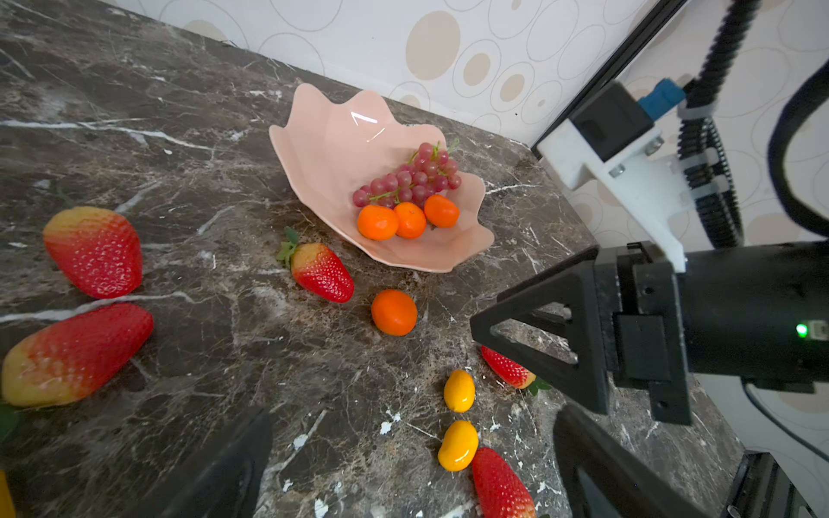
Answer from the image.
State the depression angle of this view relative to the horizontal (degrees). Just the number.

43

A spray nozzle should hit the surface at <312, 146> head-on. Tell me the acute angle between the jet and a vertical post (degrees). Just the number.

42

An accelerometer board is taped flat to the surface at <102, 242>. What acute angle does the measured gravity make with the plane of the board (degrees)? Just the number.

73

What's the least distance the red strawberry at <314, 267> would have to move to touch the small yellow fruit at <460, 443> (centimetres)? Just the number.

13.1

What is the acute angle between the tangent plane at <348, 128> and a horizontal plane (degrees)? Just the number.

41

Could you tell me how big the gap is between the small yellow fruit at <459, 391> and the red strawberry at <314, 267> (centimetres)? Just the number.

11.2

